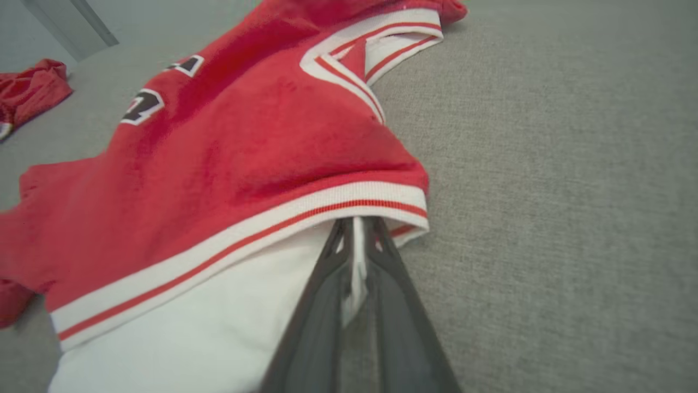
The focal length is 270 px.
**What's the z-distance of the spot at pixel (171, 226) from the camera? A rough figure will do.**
The estimated depth of the spot at pixel (171, 226) from the camera is 11 cm.

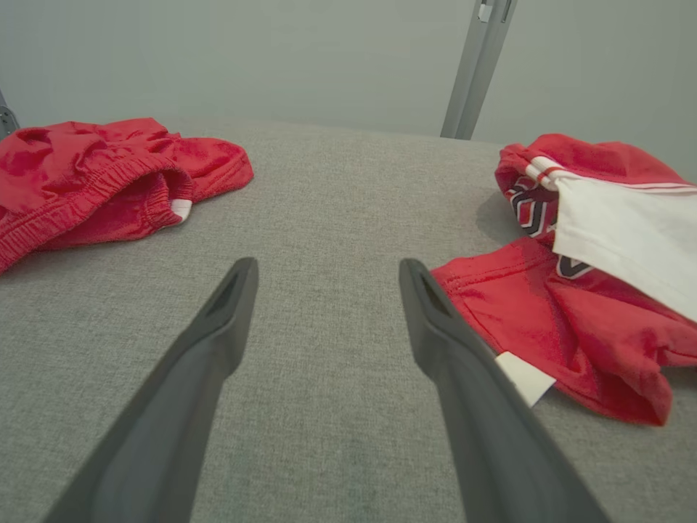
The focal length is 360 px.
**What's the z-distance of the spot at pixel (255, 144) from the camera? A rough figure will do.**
The estimated depth of the spot at pixel (255, 144) from the camera is 33 cm.

